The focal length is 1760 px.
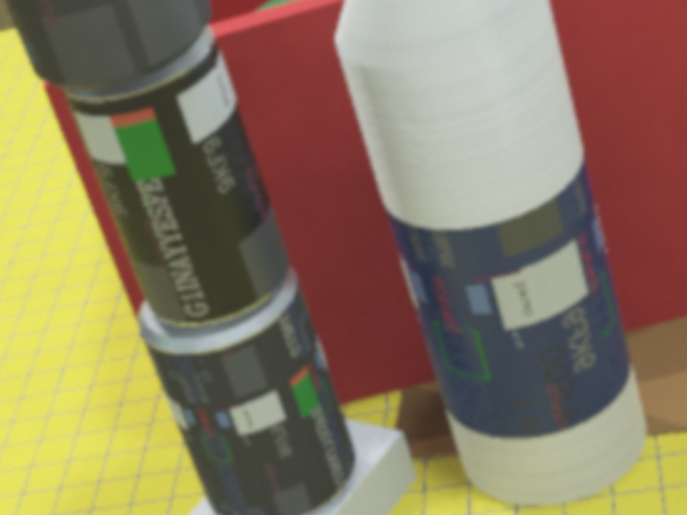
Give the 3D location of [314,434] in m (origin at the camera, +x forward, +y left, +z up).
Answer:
(0.788, 0.013, -0.079)

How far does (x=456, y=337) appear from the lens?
77.6 cm

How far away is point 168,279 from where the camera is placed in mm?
741

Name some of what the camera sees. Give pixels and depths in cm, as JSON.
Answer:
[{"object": "bottle", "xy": [486, 185], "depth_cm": 72.4}, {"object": "can", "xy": [255, 409], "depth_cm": 76.7}]

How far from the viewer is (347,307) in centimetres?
88.8

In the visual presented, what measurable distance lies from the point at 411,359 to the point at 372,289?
0.048 meters

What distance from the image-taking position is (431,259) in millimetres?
755

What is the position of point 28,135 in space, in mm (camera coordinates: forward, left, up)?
(1300, 235, 91)

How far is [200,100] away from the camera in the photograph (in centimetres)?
70.4

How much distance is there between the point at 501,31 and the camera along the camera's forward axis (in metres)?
0.696

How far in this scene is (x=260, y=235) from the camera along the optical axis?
74.4 centimetres

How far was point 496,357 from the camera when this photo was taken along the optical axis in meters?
0.772
